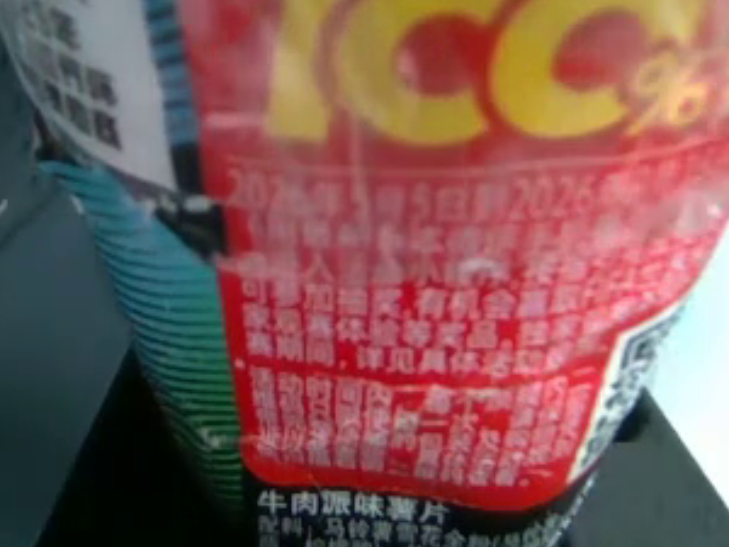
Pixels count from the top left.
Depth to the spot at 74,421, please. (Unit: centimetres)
33.4
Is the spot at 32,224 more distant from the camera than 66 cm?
no
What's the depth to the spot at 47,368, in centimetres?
34.9
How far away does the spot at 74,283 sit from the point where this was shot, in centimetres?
37.8
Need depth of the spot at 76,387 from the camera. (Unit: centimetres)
34.4
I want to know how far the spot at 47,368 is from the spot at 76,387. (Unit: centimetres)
1.8
